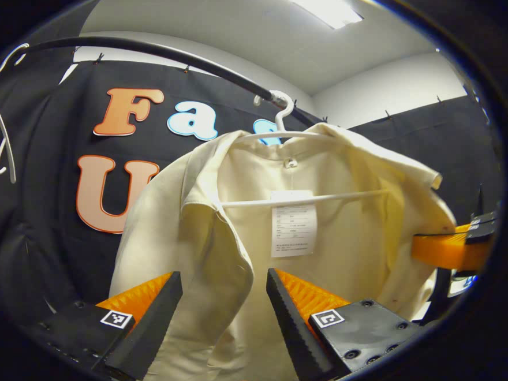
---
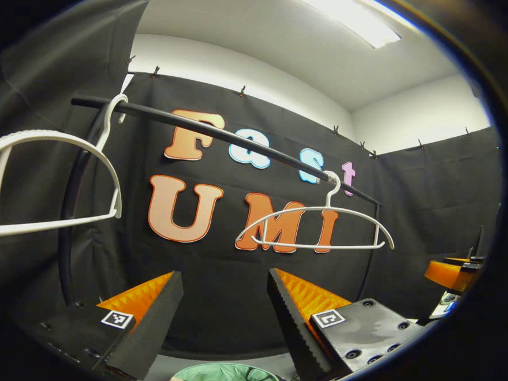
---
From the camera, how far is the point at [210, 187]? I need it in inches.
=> Estimated at 33.6 in.
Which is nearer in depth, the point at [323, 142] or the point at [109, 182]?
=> It's the point at [109, 182].
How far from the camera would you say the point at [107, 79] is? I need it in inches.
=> Maybe 19.7 in.
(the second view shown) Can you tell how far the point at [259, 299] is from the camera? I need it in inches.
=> It's about 33.9 in away.
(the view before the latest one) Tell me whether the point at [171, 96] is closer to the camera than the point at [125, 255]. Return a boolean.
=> false
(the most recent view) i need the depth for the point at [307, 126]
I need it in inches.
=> Looks like 44.4 in.
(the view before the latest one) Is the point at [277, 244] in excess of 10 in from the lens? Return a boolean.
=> false
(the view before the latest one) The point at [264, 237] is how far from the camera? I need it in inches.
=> Roughly 8.4 in from the viewpoint.
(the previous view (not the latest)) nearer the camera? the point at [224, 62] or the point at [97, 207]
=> It looks like the point at [97, 207] is nearer.
